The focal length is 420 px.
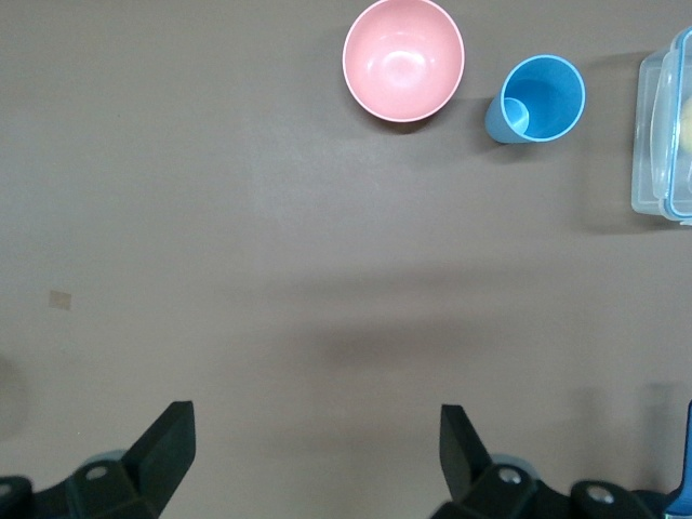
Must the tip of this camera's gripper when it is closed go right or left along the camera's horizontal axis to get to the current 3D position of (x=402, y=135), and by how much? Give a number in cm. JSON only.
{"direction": "right", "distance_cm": 7.8}

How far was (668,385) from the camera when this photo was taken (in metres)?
0.55

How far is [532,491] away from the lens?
0.326 feet

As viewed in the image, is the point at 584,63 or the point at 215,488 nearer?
the point at 584,63

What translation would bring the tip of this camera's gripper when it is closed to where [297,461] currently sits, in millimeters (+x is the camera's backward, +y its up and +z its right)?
(-420, -221, -61)

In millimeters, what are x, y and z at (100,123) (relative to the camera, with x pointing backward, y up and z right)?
(-535, 178, -321)

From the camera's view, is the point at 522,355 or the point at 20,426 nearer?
the point at 522,355

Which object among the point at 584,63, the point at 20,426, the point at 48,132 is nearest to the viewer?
the point at 584,63

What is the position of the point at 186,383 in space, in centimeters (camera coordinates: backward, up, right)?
(-57.5, -16.9, -22.4)

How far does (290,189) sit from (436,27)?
0.25 meters

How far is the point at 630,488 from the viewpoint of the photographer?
57.2 centimetres

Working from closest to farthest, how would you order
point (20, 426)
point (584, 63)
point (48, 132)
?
1. point (584, 63)
2. point (48, 132)
3. point (20, 426)

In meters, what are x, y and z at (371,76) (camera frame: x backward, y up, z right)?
(-0.500, 0.222, 0.027)

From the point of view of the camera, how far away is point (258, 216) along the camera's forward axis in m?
0.54

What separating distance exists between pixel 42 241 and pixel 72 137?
5.73 inches

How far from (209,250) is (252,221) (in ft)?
0.23

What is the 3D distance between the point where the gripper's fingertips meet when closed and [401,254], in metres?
0.39

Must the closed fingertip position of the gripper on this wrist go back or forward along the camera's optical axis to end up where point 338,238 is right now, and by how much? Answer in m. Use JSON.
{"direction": "forward", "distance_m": 0.379}

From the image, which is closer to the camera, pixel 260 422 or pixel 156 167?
pixel 156 167

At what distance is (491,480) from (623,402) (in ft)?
1.90

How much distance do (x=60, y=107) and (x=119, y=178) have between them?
117 millimetres

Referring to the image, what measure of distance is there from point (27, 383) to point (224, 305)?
0.31 metres

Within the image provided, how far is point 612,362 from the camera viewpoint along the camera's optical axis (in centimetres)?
55.1

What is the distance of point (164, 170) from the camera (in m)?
0.54

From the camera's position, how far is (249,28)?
20.27 inches

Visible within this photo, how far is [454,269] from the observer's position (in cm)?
54.2

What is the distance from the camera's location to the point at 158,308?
0.56 m
